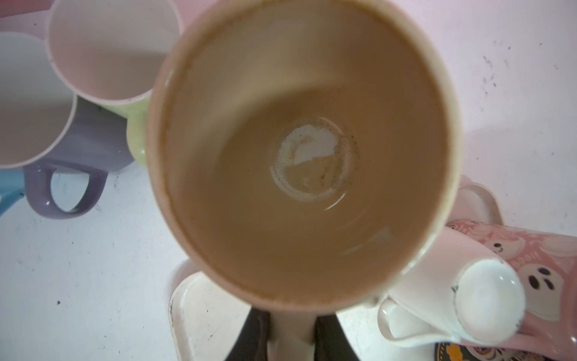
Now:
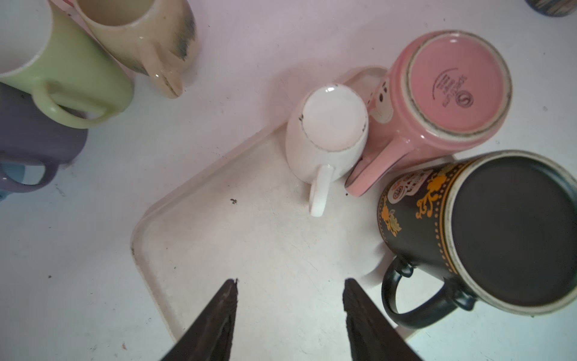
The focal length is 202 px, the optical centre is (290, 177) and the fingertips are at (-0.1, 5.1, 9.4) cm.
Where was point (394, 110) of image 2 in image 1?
[562, 314]
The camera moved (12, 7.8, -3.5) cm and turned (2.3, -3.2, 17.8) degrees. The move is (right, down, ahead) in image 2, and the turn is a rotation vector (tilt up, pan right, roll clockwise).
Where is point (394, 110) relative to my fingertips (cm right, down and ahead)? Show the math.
Match in image 1: (562, 314)
Lens distortion: small
With the camera's turn undone = (562, 314) rotated by (-2.3, 3.2, -17.8) degrees = (638, 236)
Parallax in x = 638 - 394 = 244 px
Pixels from centre = 638 - 290 = 348 px
Depth = (focal length * move right - pixels from centre * move ahead) / parallax = (202 * 12 - 348 * (-3.5)) / 244 = (2424 - (-1218)) / 244 = 3642 / 244 = 14.9 cm
Right of the camera ≈ 7.7 cm
Down from the camera ≈ -4.6 cm
From the fingertips = (right, down, depth) - fingertips = (7.7, -4.6, 14.9) - (-0.1, 5.1, 9.4) = (7.8, -9.7, 5.5) cm
Would closing now pinch that exact spot? no
